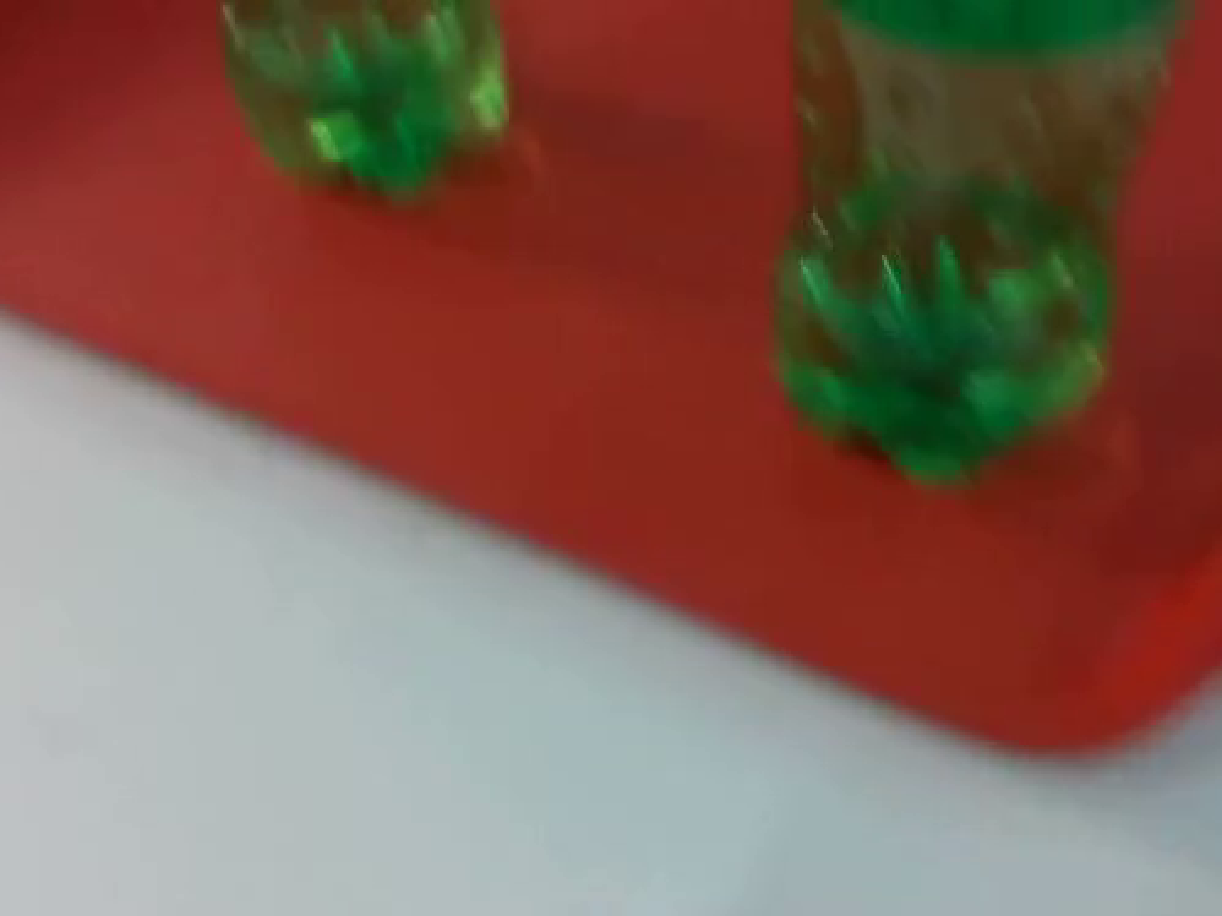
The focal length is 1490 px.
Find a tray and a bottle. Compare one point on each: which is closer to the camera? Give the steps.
Tray: pixel (539, 344), depth ≈ 31.1 cm
Bottle: pixel (968, 128), depth ≈ 23.2 cm
Compare the depths: 23.2 < 31.1
Closer: bottle
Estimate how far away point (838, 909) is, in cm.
24.4
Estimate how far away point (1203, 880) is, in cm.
24.5
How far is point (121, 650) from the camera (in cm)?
27.6
